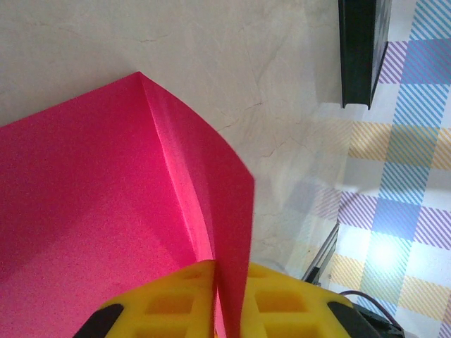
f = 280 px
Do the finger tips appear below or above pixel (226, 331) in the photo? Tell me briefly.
The finger tips appear above pixel (226, 331) in the photo.
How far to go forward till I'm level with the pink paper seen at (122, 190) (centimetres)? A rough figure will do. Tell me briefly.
The pink paper seen at (122, 190): 3 cm.
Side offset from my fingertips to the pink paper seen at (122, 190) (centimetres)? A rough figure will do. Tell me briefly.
Just about 4 cm left.
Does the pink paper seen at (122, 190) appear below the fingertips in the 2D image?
No.
